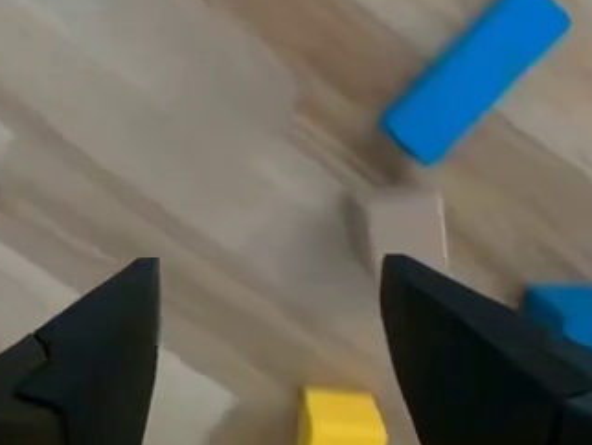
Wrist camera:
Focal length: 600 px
Should a stitched panorama frame go on the right or left edge to reveal more space on the side of the gripper opposite the blue bar?
A. left
B. right
Answer: A.
Drawing a vertical line through the blue cube located at [580, 322], how many of the yellow cube located at [341, 438] and the blue cube located at [580, 322] lie strictly to its left in the picture: one or none?
A. one
B. none
Answer: A.
If a line-scan sensor read this frame column by column starting from the right edge, which would it capture first, the blue bar or the blue cube located at [580, 322]?
A. the blue cube
B. the blue bar
Answer: A.
